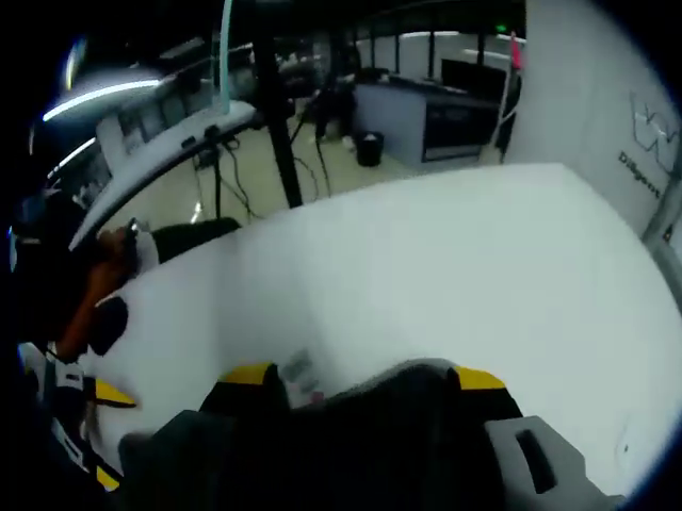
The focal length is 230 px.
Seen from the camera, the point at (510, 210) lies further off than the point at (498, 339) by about 113 millimetres.
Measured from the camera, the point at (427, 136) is 1671 millimetres away.
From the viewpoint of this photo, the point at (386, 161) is 2145 millimetres away.
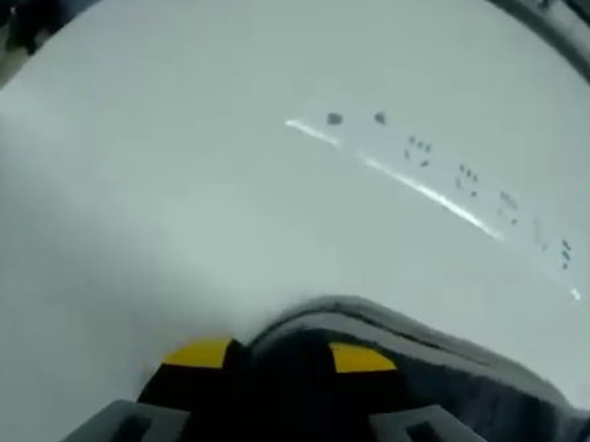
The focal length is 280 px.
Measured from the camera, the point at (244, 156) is 169 millimetres away.
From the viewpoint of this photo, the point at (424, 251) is 153 millimetres away.
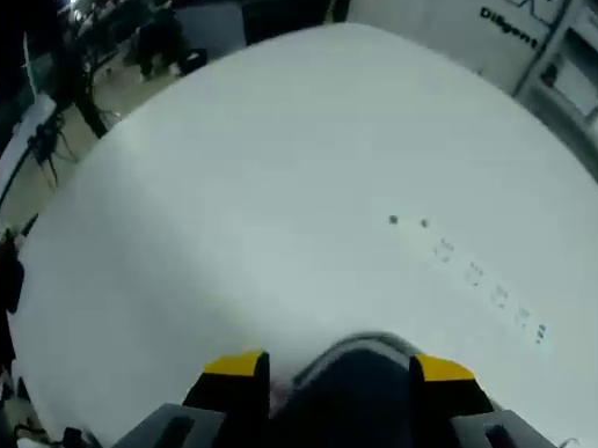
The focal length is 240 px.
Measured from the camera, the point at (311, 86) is 363 millimetres away.
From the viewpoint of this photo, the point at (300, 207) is 247 millimetres away.
